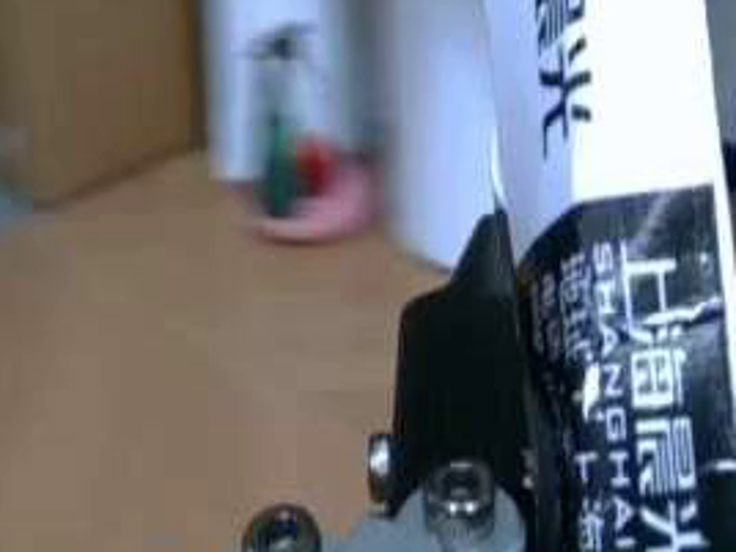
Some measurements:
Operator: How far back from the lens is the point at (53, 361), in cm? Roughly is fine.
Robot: Close to 116 cm.
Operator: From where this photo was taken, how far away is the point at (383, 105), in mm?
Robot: I'd say 1340 mm.
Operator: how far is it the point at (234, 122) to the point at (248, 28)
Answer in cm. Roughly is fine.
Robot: I'd say 12 cm.
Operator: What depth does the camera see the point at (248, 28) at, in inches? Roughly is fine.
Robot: I'd estimate 57 in.
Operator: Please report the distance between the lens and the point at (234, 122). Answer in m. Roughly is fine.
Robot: The point at (234, 122) sits about 1.50 m away.
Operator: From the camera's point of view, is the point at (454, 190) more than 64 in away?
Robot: Nope.
